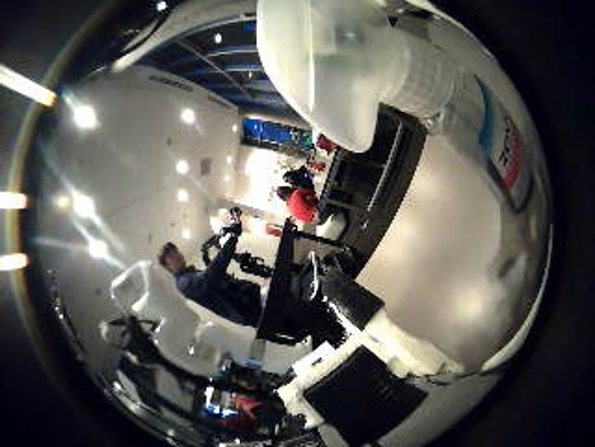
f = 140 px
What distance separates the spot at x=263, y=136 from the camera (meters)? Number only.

5.548

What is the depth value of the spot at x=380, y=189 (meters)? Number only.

1.107

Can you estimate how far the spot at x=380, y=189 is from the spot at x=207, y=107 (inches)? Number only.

195.0

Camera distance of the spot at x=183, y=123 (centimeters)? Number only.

249.5

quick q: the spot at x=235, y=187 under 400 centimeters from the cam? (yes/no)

no

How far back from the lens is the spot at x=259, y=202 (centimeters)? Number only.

629.5

